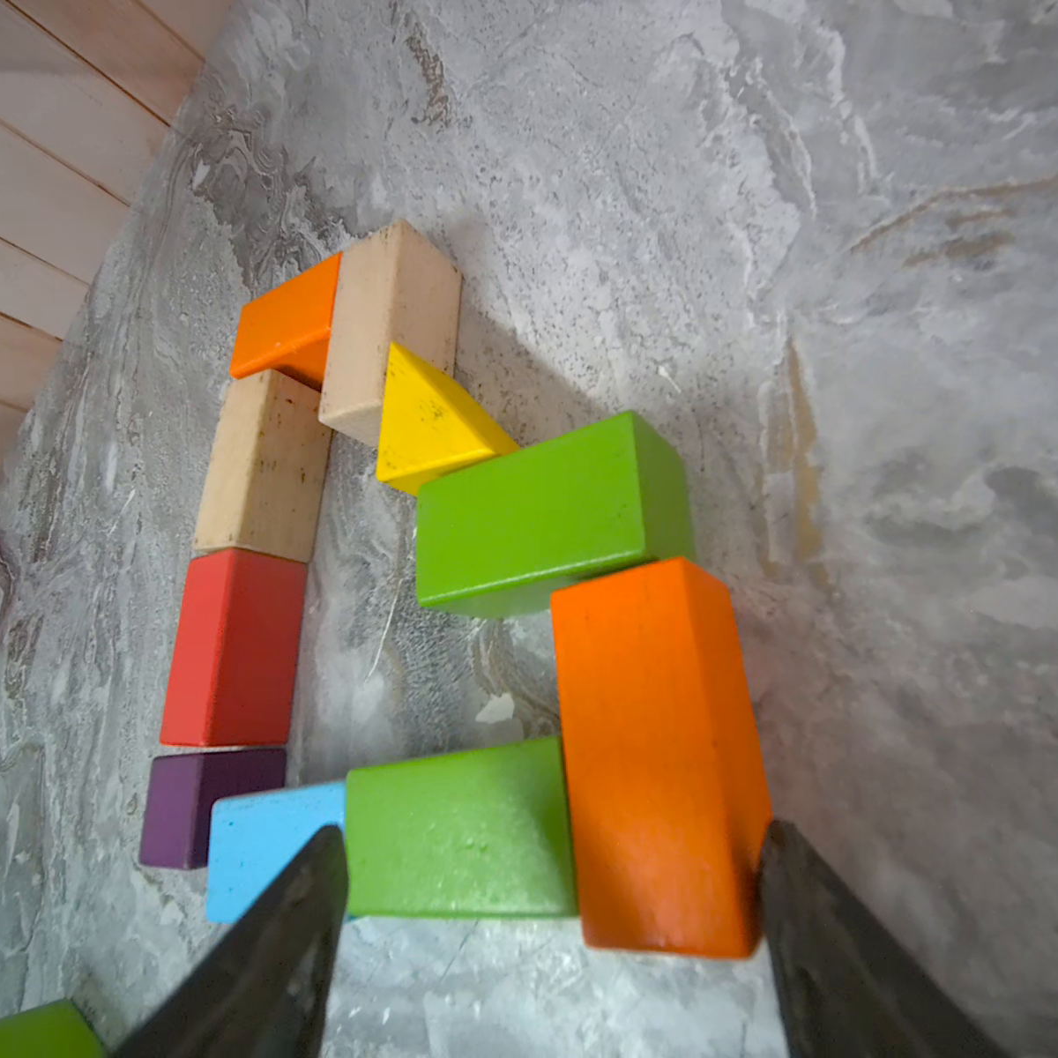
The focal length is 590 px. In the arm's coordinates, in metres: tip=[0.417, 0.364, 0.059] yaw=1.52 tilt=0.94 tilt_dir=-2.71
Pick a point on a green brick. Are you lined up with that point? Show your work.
Green brick: pixel (543, 513)
Where the gripper would land if it went straight down: (593, 849)
Offset right in the image ≈ -0.010 m
Offset up in the image ≈ 0.060 m
Image right, in the arm's axes = (cos(yaw), sin(yaw)) = (cos(1.52), sin(1.52)) = (0.051, 0.999)
Image up, in the arm's axes = (-sin(yaw), cos(yaw)) = (-0.999, 0.051)
Move = offset right × image right + offset up × image up = -0.010 × (0.051, 0.999) + 0.060 × (-0.999, 0.051) = (-0.060, -0.007) m
Target = tip + move = (0.417, 0.364) + (-0.060, -0.007) = (0.357, 0.357) m
Distance to move = √((-0.060)² + (-0.007)²) = 0.060 m
Lined up (within 0.02 m)? 0.060 ≥ 0.02, so no
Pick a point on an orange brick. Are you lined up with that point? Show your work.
Orange brick: pixel (659, 749)
Where the gripper would land if it went straight down: (593, 849)
Offset right in the image ≈ 0.014 m
Offset up in the image ≈ 0.016 m
Image right, in the arm's axes = (cos(yaw), sin(yaw)) = (cos(1.52), sin(1.52)) = (0.051, 0.999)
Image up, in the arm's axes = (-sin(yaw), cos(yaw)) = (-0.999, 0.051)
Move = offset right × image right + offset up × image up = 0.014 × (0.051, 0.999) + 0.016 × (-0.999, 0.051) = (-0.015, 0.015) m
Target = tip + move = (0.417, 0.364) + (-0.015, 0.015) = (0.402, 0.379) m
Distance to move = √((-0.015)² + 0.015²) = 0.021 m
Lined up (within 0.02 m)? 0.021 ≥ 0.02, so no
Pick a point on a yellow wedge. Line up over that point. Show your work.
Yellow wedge: pixel (430, 426)
Where the gripper would land if it went straight down: (593, 849)
Offset right in the image ≈ -0.046 m
Offset up in the image ≈ 0.089 m
Image right, in the arm's axes = (cos(yaw), sin(yaw)) = (cos(1.52), sin(1.52)) = (0.051, 0.999)
Image up, in the arm's axes = (-sin(yaw), cos(yaw)) = (-0.999, 0.051)
Move = offset right × image right + offset up × image up = -0.046 × (0.051, 0.999) + 0.089 × (-0.999, 0.051) = (-0.091, -0.041) m
Target = tip + move = (0.417, 0.364) + (-0.091, -0.041) = (0.326, 0.323) m
Distance to move = √((-0.091)² + (-0.041)²) = 0.100 m
Lined up already (within 0.02 m)? 0.100 ≥ 0.02, so no
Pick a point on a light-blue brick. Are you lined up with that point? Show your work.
Light-blue brick: pixel (266, 845)
Where the gripper would land if it went straight down: (593, 849)
Offset right in the image ≈ -0.096 m
Offset up in the image ≈ -0.008 m
Image right, in the arm's axes = (cos(yaw), sin(yaw)) = (cos(1.52), sin(1.52)) = (0.051, 0.999)
Image up, in the arm's axes = (-sin(yaw), cos(yaw)) = (-0.999, 0.051)
Move = offset right × image right + offset up × image up = -0.096 × (0.051, 0.999) + (-0.008) × (-0.999, 0.051) = (0.003, -0.096) m
Target = tip + move = (0.417, 0.364) + (0.003, -0.096) = (0.420, 0.268) m
Distance to move = √(0.003² + (-0.096)²) = 0.096 m
Lined up (within 0.02 m)? 0.096 ≥ 0.02, so no
